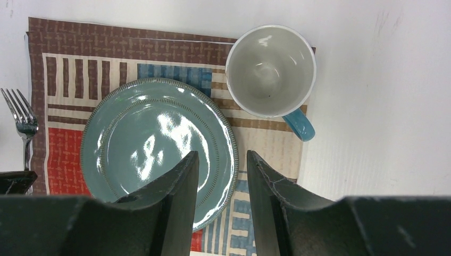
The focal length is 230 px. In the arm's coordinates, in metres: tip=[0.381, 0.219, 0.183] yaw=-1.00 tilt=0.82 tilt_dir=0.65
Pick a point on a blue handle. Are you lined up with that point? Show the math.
Blue handle: pixel (296, 120)
Going straight down, the gripper lands at: (233, 133)
Offset right in the image ≈ 0.065 m
Offset up in the image ≈ 0.020 m
Image right, in the arm's axes = (cos(yaw), sin(yaw)) = (cos(-1.00), sin(-1.00)) = (0.540, -0.841)
Image up, in the arm's axes = (-sin(yaw), cos(yaw)) = (0.841, 0.540)
Move = offset right × image right + offset up × image up = 0.065 × (0.540, -0.841) + 0.020 × (0.841, 0.540) = (0.052, -0.044) m
New position = tip + move = (0.381, 0.219) + (0.052, -0.044) = (0.433, 0.175) m
Distance to move = √(0.052² + (-0.044)²) = 0.068 m
Lined up (within 0.02 m)? 0.068 ≥ 0.02, so no
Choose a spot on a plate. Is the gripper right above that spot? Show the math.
Plate: pixel (155, 120)
Going straight down, the gripper lands at: (233, 133)
Offset right in the image ≈ -0.107 m
Offset up in the image ≈ 0.016 m
Image right, in the arm's axes = (cos(yaw), sin(yaw)) = (cos(-1.00), sin(-1.00)) = (0.540, -0.841)
Image up, in the arm's axes = (-sin(yaw), cos(yaw)) = (0.841, 0.540)
Move = offset right × image right + offset up × image up = -0.107 × (0.540, -0.841) + 0.016 × (0.841, 0.540) = (-0.044, 0.099) m
New position = tip + move = (0.381, 0.219) + (-0.044, 0.099) = (0.337, 0.318) m
Distance to move = √((-0.044)² + 0.099²) = 0.108 m
Lined up (within 0.02 m)? 0.108 ≥ 0.02, so no
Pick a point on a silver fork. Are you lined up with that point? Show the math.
Silver fork: pixel (25, 119)
Going straight down, the gripper lands at: (233, 133)
Offset right in the image ≈ -0.272 m
Offset up in the image ≈ 0.018 m
Image right, in the arm's axes = (cos(yaw), sin(yaw)) = (cos(-1.00), sin(-1.00)) = (0.540, -0.841)
Image up, in the arm's axes = (-sin(yaw), cos(yaw)) = (0.841, 0.540)
Move = offset right × image right + offset up × image up = -0.272 × (0.540, -0.841) + 0.018 × (0.841, 0.540) = (-0.132, 0.238) m
New position = tip + move = (0.381, 0.219) + (-0.132, 0.238) = (0.249, 0.457) m
Distance to move = √((-0.132)² + 0.238²) = 0.272 m
Lined up (within 0.02 m)? 0.272 ≥ 0.02, so no
